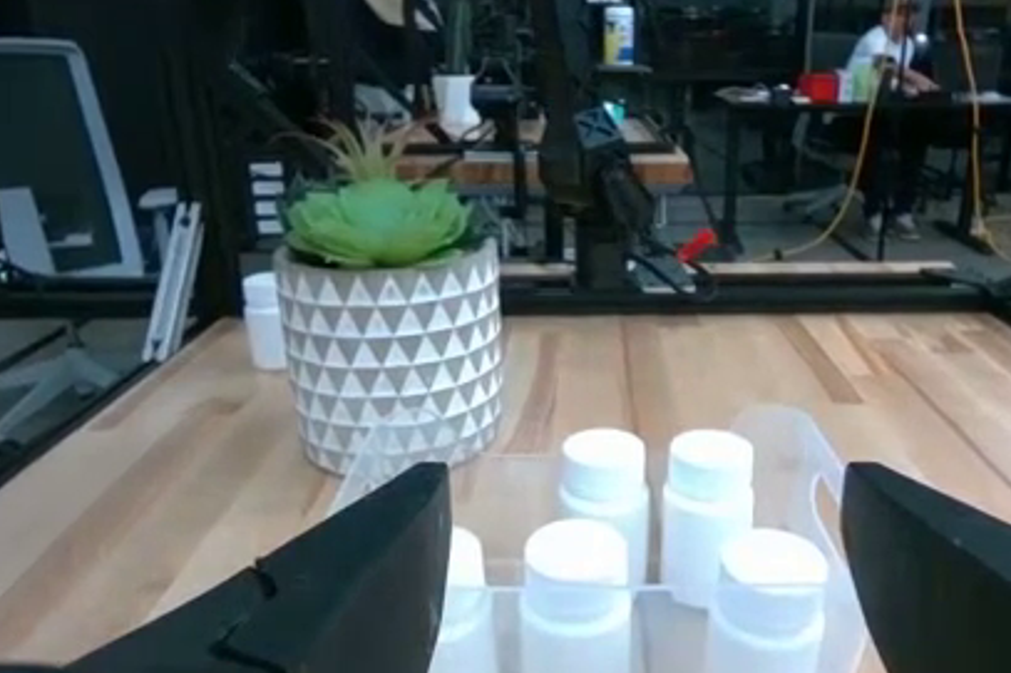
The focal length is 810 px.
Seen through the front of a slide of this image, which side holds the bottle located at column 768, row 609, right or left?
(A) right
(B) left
A
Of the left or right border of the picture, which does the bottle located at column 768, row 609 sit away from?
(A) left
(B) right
A
